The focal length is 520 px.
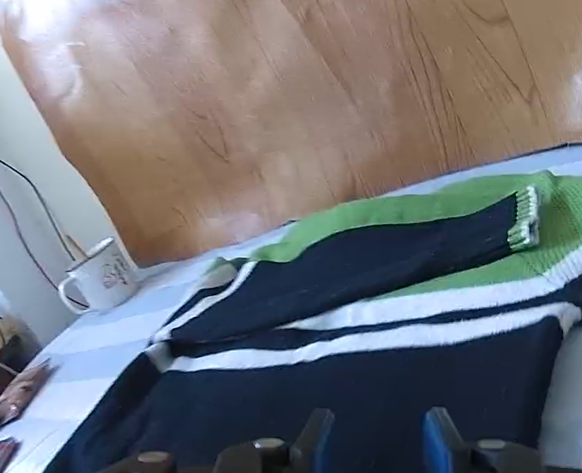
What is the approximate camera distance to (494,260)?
0.998ft

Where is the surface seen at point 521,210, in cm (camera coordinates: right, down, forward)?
(14.7, -1.9, 31.5)

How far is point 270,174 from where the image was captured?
652 millimetres

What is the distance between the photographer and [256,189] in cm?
67.4

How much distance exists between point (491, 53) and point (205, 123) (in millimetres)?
358

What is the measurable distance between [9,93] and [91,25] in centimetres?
25.9

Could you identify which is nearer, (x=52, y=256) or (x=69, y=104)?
(x=69, y=104)

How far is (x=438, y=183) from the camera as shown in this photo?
52.3cm

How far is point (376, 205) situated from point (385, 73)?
165 millimetres

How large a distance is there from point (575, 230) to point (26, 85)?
31.27 inches

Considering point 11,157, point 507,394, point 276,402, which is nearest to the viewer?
point 507,394

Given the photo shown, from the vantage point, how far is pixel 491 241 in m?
0.310

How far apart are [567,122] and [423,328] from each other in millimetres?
285

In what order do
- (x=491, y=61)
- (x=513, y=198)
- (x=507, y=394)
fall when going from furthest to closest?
(x=491, y=61), (x=513, y=198), (x=507, y=394)

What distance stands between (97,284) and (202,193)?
19.9 cm

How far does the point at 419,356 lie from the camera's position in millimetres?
261

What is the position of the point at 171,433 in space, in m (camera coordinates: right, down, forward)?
(-0.084, 0.130, 0.331)

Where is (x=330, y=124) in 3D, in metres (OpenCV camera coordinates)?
(0.042, -0.125, 0.578)

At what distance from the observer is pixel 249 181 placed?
0.673m

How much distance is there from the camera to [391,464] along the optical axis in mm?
205

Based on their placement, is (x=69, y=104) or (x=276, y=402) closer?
(x=276, y=402)

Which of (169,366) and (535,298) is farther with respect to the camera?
(169,366)

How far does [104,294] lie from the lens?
727 mm
